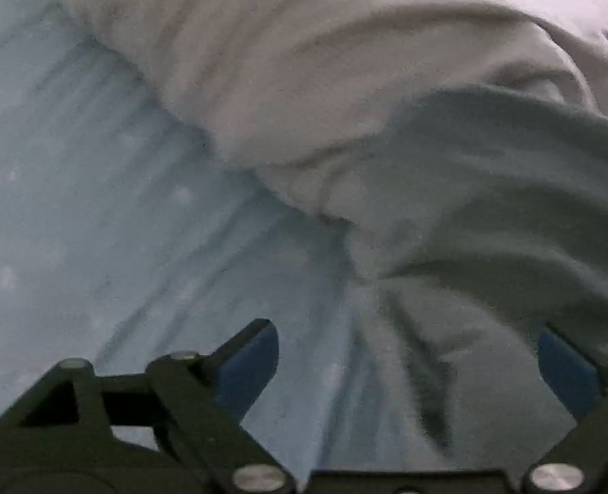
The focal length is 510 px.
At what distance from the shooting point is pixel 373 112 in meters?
0.33

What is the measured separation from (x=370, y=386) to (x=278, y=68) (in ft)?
0.90

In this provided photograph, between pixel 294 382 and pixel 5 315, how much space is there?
0.29m

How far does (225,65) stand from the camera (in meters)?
0.41

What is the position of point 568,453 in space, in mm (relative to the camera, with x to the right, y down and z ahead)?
(37, 31, 62)

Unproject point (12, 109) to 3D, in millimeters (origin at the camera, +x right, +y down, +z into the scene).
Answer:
(-383, -162, 553)

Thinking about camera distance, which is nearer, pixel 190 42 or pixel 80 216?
pixel 190 42

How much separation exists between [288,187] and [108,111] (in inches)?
10.92

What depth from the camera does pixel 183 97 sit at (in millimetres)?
461

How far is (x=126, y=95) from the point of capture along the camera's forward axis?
1.860 ft

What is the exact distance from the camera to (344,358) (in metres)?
0.44

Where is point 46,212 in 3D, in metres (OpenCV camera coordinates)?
(-0.280, -0.031, 0.492)

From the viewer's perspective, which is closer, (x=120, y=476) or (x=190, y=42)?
(x=120, y=476)

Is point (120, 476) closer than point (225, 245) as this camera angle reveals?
Yes

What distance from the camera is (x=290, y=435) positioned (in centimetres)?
40.6

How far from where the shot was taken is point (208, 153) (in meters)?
0.53

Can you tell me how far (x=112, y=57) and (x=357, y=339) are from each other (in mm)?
468

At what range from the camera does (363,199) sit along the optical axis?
13.83 inches

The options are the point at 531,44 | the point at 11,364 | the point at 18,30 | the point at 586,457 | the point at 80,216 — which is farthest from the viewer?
the point at 18,30

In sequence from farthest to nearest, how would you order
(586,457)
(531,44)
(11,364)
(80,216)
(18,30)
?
(18,30) > (80,216) > (11,364) > (531,44) > (586,457)

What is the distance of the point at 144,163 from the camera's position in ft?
1.72

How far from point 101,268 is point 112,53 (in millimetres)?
306

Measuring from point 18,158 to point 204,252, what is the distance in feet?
0.88
